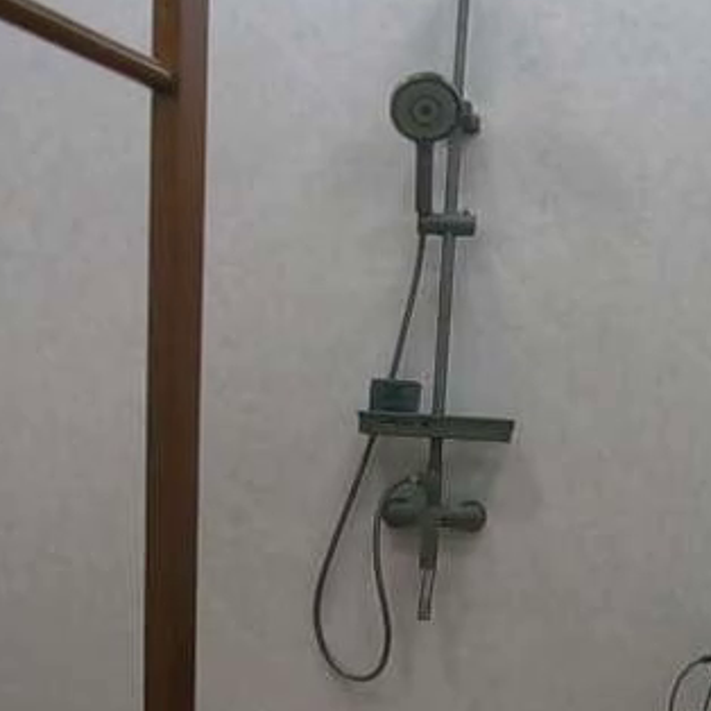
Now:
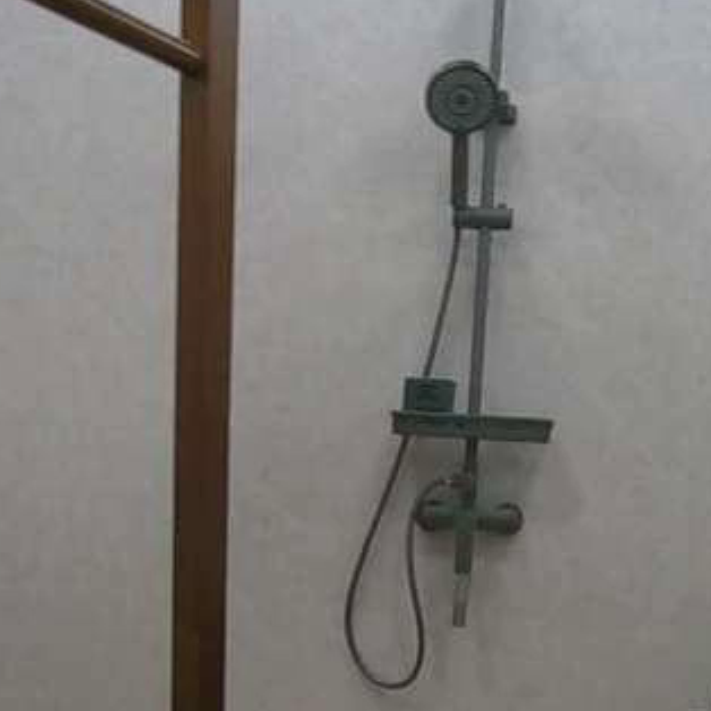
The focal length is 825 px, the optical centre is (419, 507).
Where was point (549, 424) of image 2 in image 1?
[511, 424]
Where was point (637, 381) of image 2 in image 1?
[596, 383]
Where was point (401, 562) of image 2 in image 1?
[368, 558]
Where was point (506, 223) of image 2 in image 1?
[469, 229]
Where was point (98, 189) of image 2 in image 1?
[70, 192]
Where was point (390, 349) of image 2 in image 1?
[356, 351]
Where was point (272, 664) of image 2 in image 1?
[242, 659]
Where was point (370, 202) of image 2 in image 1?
[337, 208]
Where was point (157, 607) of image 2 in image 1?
[128, 604]
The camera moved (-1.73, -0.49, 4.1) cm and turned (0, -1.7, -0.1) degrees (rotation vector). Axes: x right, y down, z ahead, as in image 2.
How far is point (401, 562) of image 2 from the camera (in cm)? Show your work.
Same point in image 1: (368, 558)
Lens distortion: small
Corrected for the turn = (368, 558) rotated by (0, 1.7, 0.1) degrees = (392, 558)
Disparity in x = 392 − 401 = -9 px, too small to triangulate
Depth ≈ 147.5 cm
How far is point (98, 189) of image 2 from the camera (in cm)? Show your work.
Same point in image 1: (70, 192)
Lens distortion: small
Corrected for the turn = (70, 192) rotated by (0, 1.7, 0.1) degrees = (99, 195)
Disparity in y = 195 − 189 = 6 px, too small to triangulate
Depth ≈ 145.5 cm
